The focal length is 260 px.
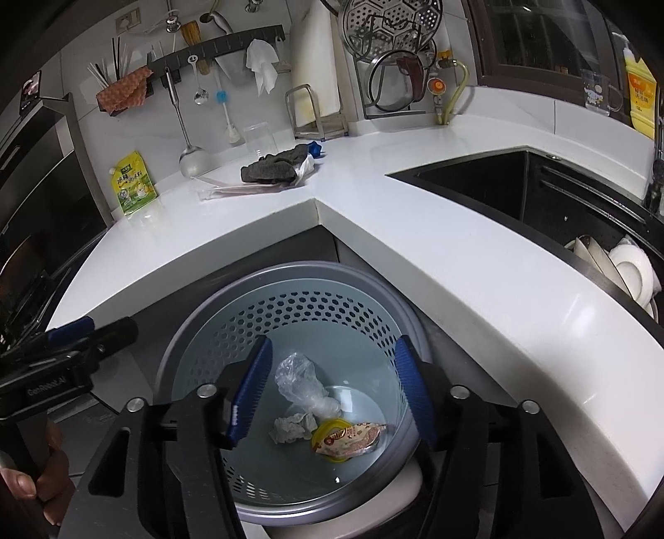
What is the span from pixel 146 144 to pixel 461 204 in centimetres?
83.6

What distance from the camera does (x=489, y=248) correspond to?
15.5cm

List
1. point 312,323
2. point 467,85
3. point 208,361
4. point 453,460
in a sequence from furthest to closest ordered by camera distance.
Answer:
1. point 467,85
2. point 312,323
3. point 208,361
4. point 453,460

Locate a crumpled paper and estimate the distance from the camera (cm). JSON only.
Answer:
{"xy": [292, 427], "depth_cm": 34.1}

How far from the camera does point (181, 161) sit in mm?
573

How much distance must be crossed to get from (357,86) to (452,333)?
0.63 m

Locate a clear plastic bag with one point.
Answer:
[301,384]

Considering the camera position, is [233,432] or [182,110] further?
[182,110]

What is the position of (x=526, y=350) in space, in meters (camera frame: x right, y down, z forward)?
(0.093, 0.033, 0.094)

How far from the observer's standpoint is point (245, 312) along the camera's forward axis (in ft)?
1.01

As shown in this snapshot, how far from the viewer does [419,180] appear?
0.27 m

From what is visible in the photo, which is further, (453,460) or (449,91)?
(449,91)

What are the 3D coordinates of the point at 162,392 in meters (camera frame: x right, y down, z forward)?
(-0.172, 0.110, 0.196)

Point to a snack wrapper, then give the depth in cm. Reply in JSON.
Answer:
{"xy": [352, 440], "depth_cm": 33.4}

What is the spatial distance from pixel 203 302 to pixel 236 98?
0.68 meters

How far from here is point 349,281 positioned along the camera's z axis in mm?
270

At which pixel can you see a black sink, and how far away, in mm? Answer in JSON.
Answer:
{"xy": [498, 187], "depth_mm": 373}

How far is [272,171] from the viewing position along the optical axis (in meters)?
0.29

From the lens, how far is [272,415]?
0.37 m

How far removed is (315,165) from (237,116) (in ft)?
1.55

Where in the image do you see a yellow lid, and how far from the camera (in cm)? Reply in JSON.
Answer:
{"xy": [328, 431], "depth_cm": 36.1}

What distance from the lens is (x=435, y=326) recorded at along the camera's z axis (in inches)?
7.60
